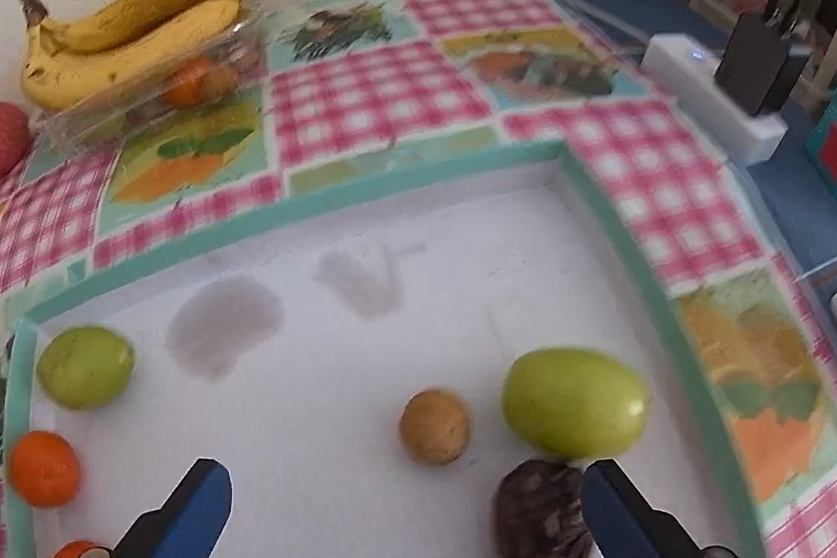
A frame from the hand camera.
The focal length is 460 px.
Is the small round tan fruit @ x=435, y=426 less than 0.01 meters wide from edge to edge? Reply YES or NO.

NO

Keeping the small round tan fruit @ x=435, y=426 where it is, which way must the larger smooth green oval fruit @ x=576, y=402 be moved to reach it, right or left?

left

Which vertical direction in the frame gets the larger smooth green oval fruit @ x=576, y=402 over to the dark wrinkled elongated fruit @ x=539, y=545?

down

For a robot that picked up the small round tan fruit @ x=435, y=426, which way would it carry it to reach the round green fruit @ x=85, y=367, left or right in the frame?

left

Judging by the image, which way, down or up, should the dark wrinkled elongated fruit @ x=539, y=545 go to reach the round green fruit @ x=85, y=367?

up

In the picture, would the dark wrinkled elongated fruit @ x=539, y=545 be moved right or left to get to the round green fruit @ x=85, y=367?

left

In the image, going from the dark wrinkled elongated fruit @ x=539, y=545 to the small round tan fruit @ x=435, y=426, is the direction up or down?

up

